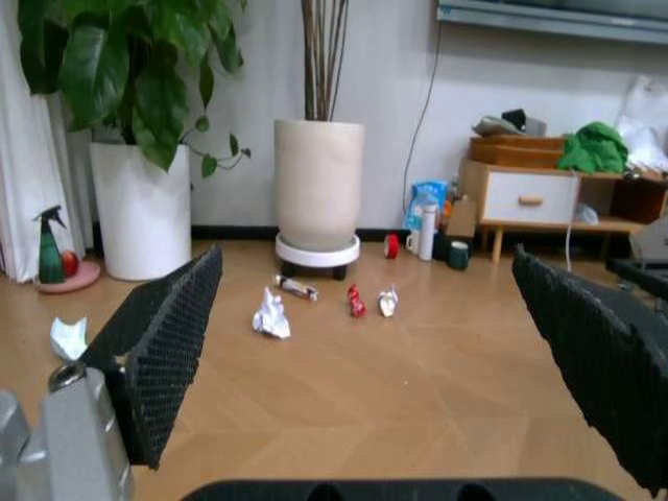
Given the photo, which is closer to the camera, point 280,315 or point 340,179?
point 280,315

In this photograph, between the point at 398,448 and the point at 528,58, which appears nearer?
the point at 398,448

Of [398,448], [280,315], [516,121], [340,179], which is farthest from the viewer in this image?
[516,121]

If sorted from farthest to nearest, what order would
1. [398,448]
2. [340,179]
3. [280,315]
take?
[340,179], [280,315], [398,448]

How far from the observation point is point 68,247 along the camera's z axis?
1402 millimetres

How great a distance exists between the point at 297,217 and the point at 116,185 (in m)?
0.714

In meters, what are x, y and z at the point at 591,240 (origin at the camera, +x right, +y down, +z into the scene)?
(1.665, -0.062, 2.089)

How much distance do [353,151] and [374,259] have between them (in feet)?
1.690

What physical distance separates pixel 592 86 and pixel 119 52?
2440 mm

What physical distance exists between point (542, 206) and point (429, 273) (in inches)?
26.54

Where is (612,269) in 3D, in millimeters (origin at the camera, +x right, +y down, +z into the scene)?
(1182, 51, 1372)

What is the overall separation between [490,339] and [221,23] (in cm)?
132.6

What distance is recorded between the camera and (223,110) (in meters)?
1.800

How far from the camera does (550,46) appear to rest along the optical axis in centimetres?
189.1

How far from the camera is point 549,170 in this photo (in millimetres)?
1708

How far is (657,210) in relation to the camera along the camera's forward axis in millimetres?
1765

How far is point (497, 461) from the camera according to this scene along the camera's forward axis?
0.724m

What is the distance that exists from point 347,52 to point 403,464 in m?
1.574

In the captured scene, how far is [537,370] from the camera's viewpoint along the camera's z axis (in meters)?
1.011

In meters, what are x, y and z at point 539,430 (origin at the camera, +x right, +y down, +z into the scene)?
(0.512, 0.323, 0.802)

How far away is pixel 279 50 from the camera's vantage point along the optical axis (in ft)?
5.773

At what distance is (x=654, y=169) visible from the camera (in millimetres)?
1718

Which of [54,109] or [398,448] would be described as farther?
[54,109]
